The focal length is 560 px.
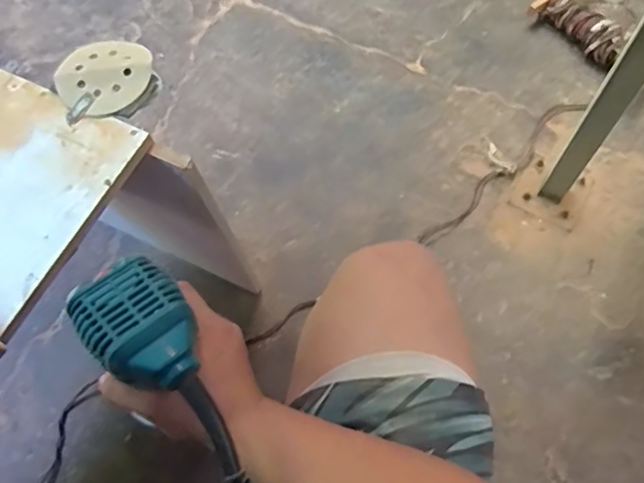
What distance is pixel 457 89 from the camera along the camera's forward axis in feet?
4.327

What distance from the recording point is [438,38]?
137.1 cm

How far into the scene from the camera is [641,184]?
3.862 ft

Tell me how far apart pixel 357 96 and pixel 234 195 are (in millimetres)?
385

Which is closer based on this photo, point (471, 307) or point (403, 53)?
point (471, 307)

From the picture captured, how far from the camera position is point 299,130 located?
131.0 centimetres

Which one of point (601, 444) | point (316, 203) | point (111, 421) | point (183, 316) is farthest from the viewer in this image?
point (316, 203)

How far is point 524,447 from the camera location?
3.298 feet

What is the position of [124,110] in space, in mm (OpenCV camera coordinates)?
(-241, -162, 720)

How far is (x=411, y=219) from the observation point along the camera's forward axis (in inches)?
47.68

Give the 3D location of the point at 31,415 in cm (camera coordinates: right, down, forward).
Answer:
(-54.9, 33.3, 111.4)

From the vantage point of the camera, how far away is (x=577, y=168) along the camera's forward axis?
102.3cm

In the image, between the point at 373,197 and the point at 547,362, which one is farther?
the point at 373,197

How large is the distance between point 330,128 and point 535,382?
711 millimetres

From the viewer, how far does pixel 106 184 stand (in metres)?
0.677

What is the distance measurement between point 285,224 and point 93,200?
569mm

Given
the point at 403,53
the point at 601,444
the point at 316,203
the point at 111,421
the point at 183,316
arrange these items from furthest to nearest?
the point at 403,53 → the point at 316,203 → the point at 111,421 → the point at 601,444 → the point at 183,316

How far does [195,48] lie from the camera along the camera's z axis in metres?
1.412

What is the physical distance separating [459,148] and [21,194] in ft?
2.943

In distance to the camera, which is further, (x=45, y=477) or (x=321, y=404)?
(x=45, y=477)

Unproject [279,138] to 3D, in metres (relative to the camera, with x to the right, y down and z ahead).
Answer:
(-0.093, -0.234, 1.296)

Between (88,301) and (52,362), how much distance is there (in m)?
0.864

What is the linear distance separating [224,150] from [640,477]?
106.9cm
